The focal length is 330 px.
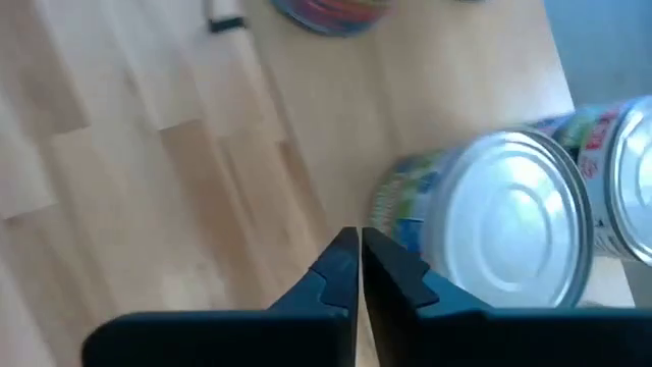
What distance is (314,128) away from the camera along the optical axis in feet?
0.566

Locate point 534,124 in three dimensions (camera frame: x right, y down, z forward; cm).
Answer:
(12.8, -3.8, 20.9)

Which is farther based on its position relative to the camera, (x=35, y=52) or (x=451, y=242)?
(x=35, y=52)

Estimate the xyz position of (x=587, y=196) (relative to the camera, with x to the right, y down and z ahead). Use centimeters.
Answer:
(11.8, 0.5, 15.2)

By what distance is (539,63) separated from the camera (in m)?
0.222

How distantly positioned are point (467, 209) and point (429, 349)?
0.281 feet

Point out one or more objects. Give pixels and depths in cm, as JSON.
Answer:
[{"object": "silver-lidded tin", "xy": [509, 218], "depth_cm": 13.4}]

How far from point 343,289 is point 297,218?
252 mm

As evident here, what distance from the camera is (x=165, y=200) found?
280mm

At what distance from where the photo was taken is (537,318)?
35mm

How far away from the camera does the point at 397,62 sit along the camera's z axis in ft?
0.618

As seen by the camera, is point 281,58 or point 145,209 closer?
point 281,58

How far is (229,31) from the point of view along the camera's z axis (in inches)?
11.80

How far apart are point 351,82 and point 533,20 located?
143mm

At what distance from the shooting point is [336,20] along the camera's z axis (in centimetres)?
16.5

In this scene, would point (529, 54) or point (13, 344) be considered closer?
point (529, 54)

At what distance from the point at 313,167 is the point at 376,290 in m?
0.097

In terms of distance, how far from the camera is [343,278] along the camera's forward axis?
2.77 inches
